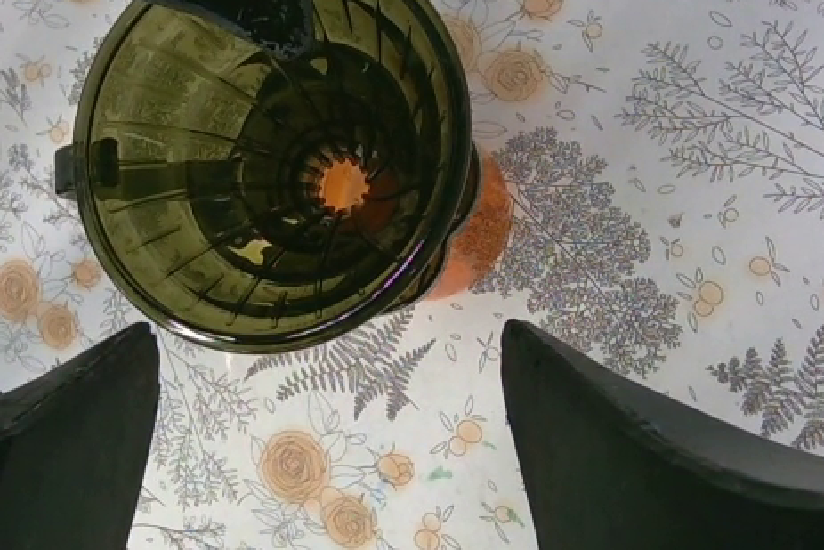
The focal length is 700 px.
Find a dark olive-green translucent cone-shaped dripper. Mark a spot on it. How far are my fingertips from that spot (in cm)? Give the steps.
Where the fingertips would meet: at (326, 342), depth ≈ 14.9 cm
Dark olive-green translucent cone-shaped dripper: at (269, 200), depth ≈ 23.1 cm
Ahead = object depth − fingertip depth = 23.1 − 14.9 = 8.2 cm
Right of the fingertips ≈ -2.0 cm
Down from the fingertips ≈ -3.6 cm
Total distance = √(ahead² + right² + down²) = √(8.2² + (-2.0)² + (-3.6)²) = 9.2 cm
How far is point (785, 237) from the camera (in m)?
0.315
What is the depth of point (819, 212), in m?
0.312
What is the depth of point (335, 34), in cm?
19.6
